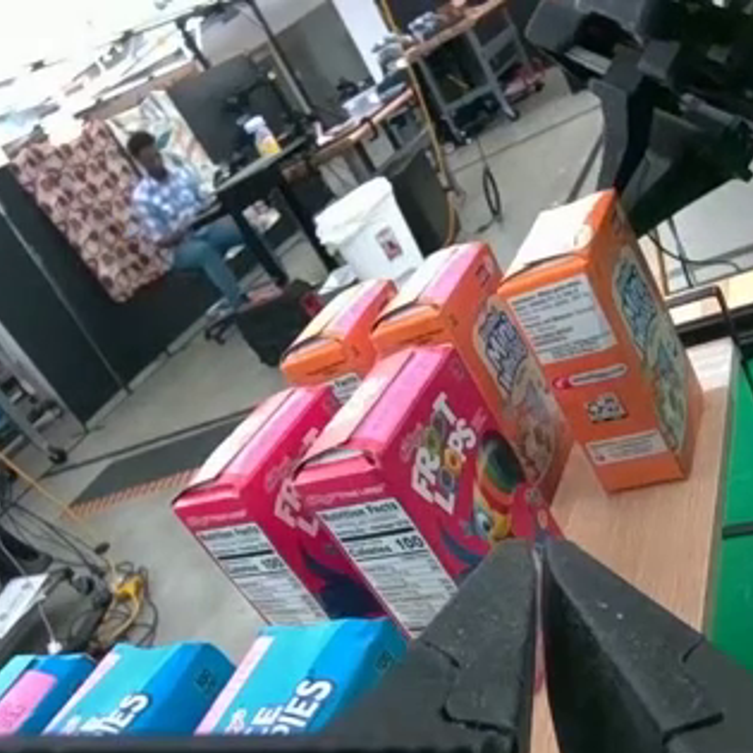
(1) If the image were mirrored left to right before planning, on which side, right or left, would the orange box @ (584, 300) appear?
Solution: left
(2) Would a small pan to the left move the orange box @ (584, 300) closer to the edge of the picture?
Solution: yes
